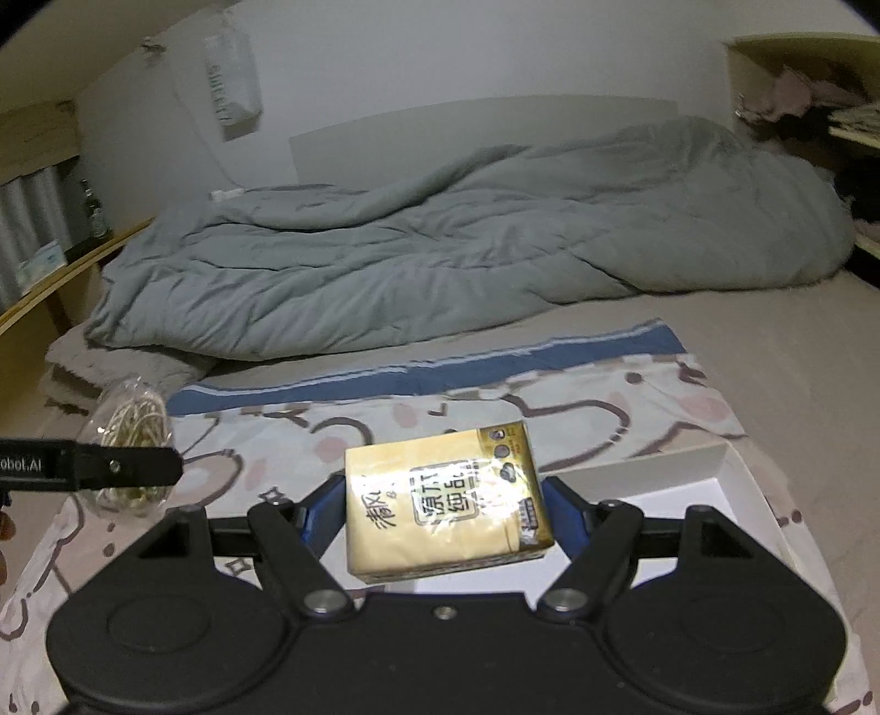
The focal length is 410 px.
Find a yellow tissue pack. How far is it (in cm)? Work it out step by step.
Location: (446, 501)
Endpoints: (346, 520), (540, 488)
Apparent size = √((540 - 346)² + (520 - 488)²) = 197 px
Actual size ≈ 6.1 cm
Depth = focal length × actual size / apparent size = 410 × 6.1 / 197 = 12.7 cm
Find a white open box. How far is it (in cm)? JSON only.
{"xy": [710, 468], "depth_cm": 34.1}
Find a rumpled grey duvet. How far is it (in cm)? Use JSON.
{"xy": [440, 248], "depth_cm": 78.2}
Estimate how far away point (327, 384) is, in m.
0.617
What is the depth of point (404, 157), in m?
1.018
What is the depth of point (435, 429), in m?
0.497
